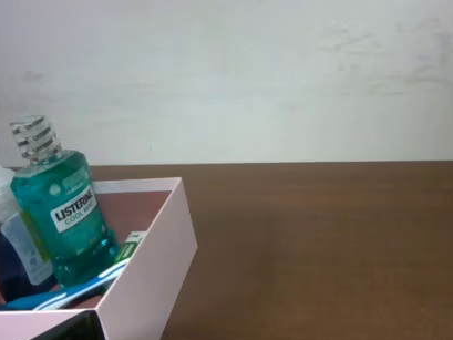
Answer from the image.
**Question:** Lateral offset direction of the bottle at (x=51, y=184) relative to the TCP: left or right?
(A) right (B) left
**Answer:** B

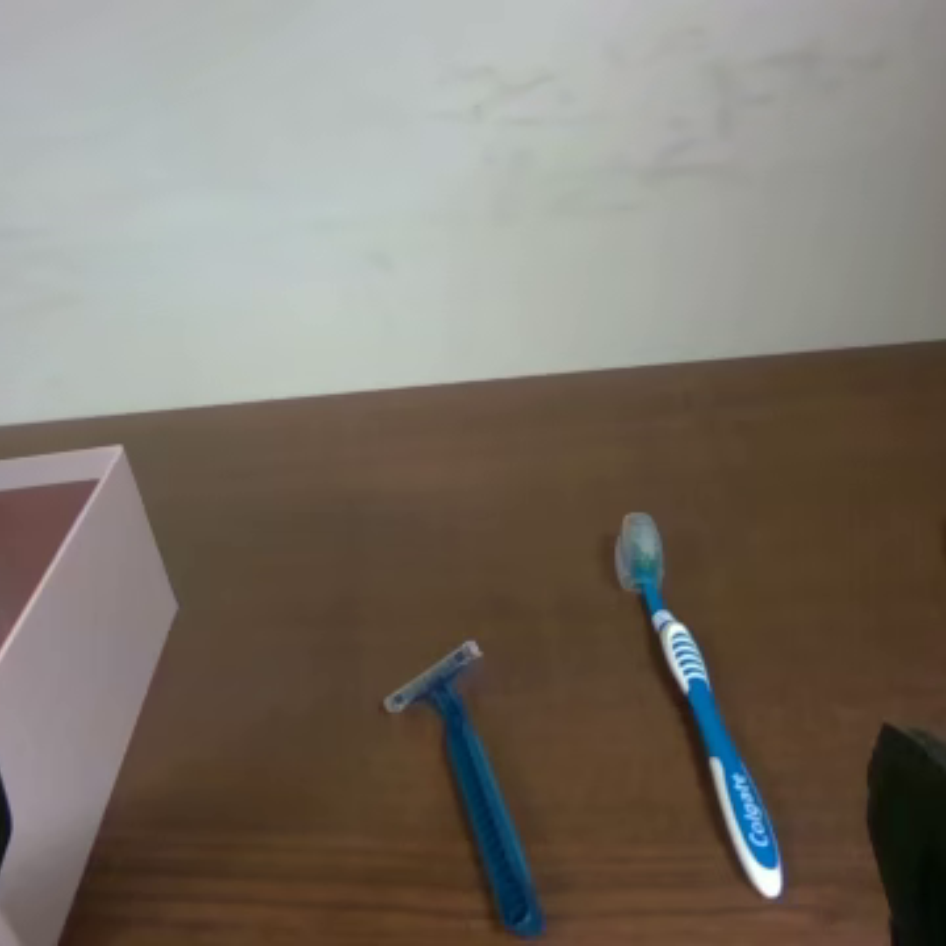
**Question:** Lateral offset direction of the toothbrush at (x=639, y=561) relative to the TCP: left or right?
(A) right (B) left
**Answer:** A

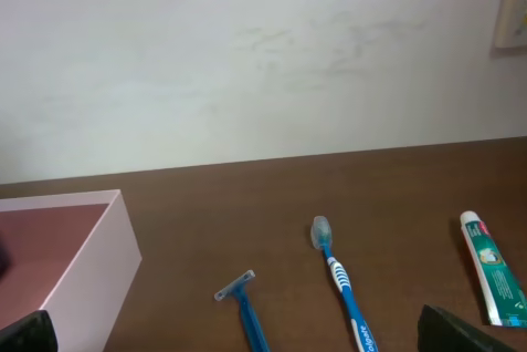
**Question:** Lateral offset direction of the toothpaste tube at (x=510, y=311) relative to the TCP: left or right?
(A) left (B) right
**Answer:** B

